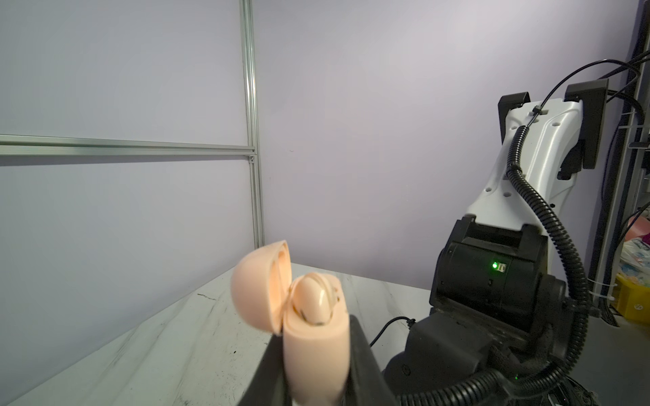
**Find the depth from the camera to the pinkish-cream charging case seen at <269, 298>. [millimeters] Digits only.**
69

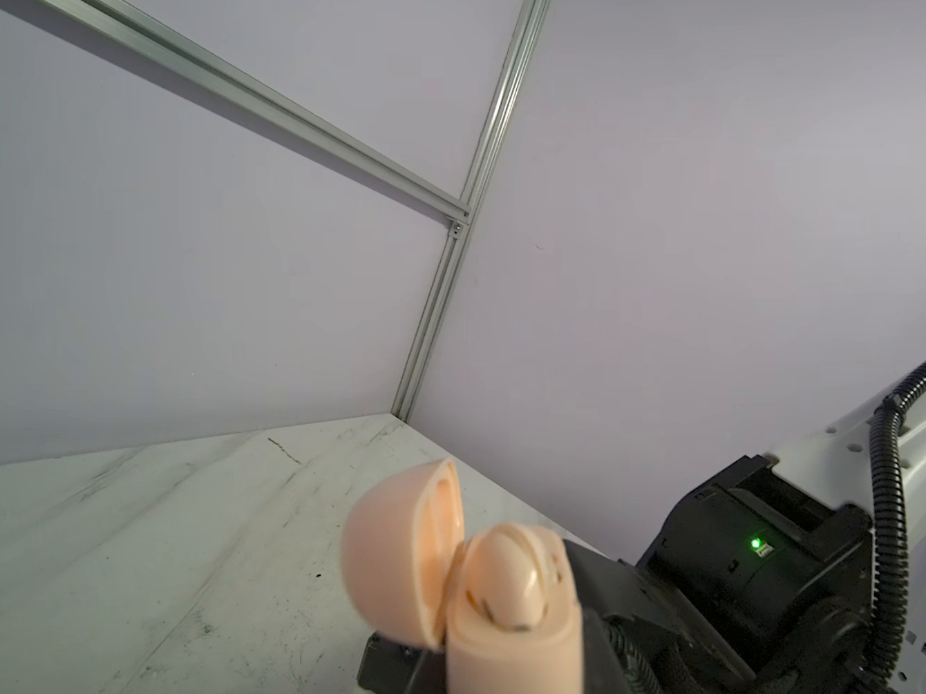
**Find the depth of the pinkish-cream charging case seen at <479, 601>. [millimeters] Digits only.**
73

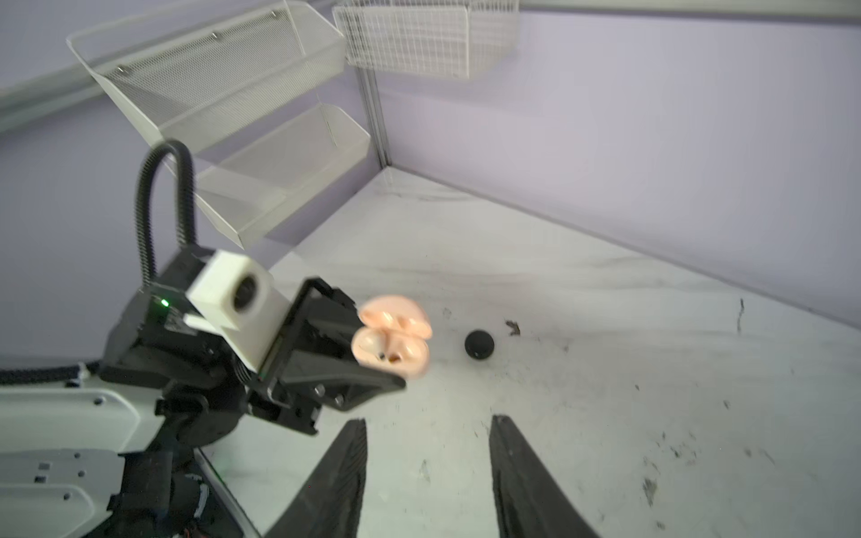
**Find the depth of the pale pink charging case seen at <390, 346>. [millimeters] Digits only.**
185

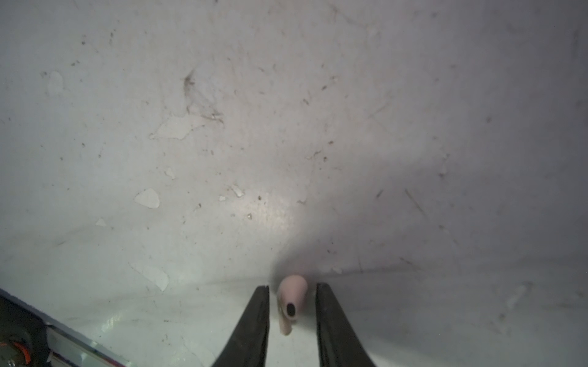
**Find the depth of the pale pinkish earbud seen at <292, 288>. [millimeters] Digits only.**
92

